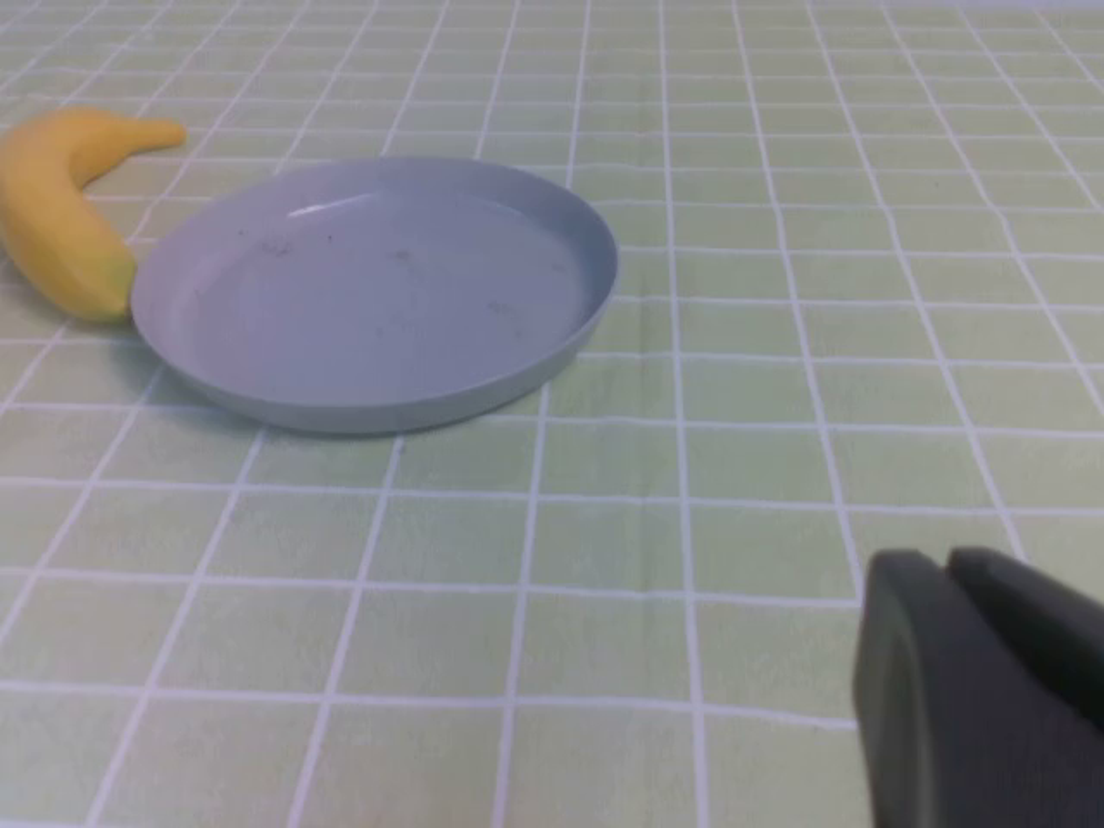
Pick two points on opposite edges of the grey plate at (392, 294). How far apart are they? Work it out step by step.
Physical size ≈ 18.5 cm
Opposite edges: (131, 295), (609, 295)
Size in pixels = 609 − 131 = 478 px
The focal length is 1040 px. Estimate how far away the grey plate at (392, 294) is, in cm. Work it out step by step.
Distance from the camera = focal length × physical size ÷ size in pixels = 1040 × 18.5 ÷ 478 = 40.3 cm
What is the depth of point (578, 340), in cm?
38.3
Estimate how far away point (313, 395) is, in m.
0.38
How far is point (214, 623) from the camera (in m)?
0.30
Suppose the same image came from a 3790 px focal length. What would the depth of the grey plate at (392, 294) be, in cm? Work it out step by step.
Distance from the camera = focal length × physical size ÷ size in pixels = 3790 × 18.5 ÷ 478 = 146.7 cm
